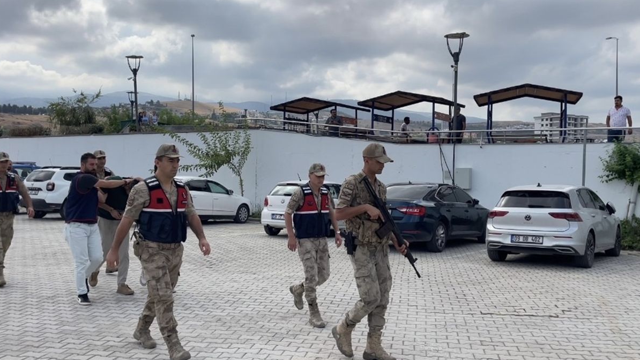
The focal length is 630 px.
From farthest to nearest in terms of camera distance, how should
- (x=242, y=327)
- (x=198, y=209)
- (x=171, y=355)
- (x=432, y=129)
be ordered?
(x=432, y=129), (x=198, y=209), (x=242, y=327), (x=171, y=355)

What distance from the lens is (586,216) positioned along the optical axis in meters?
11.6

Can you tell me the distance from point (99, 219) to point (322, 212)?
3542 millimetres

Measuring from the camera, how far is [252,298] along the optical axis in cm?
855

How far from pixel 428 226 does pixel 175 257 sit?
8282mm

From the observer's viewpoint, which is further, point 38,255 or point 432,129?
point 432,129

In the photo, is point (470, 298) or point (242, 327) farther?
point (470, 298)

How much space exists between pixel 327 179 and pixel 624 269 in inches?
457

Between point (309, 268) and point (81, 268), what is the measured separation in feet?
9.72

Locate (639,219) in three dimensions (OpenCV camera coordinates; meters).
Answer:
(8.23, 1.03, 16.25)

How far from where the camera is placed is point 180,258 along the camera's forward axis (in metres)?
5.90

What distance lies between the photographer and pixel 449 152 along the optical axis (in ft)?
64.8

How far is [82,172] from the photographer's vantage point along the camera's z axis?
26.7ft

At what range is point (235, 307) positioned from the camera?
7.94 m

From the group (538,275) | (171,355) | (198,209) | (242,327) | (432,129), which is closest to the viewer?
(171,355)

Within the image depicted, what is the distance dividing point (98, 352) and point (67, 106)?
31.1 metres

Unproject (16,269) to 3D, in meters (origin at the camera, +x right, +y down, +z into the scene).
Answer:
(-5.20, 1.53, 10.77)

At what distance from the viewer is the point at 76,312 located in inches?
297

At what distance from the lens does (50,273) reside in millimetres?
10343

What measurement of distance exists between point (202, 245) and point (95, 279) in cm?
389

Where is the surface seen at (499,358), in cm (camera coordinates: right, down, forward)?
(169, 168, 592)

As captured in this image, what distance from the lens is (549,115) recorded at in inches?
850

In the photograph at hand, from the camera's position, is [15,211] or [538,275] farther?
[538,275]
